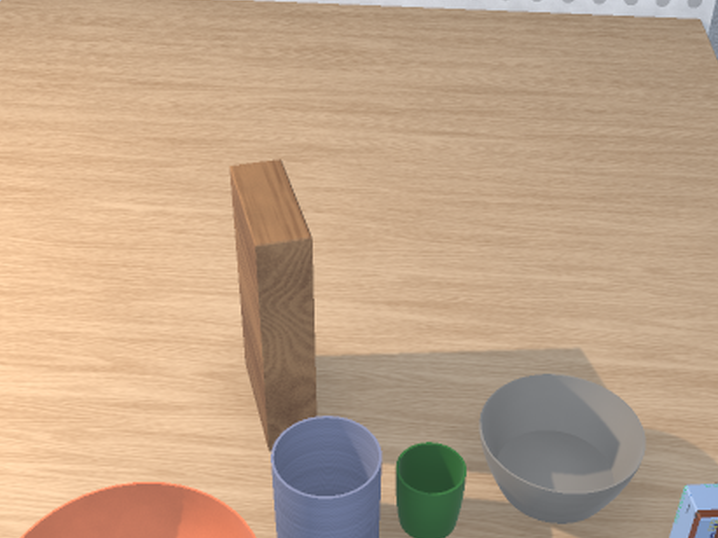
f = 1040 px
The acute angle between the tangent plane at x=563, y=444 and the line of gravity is 90 deg.
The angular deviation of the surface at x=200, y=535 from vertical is 26 deg.
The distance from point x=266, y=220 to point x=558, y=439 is 0.220 meters.
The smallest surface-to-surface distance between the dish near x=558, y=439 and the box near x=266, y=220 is 0.093 meters.
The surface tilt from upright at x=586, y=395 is 13 deg.
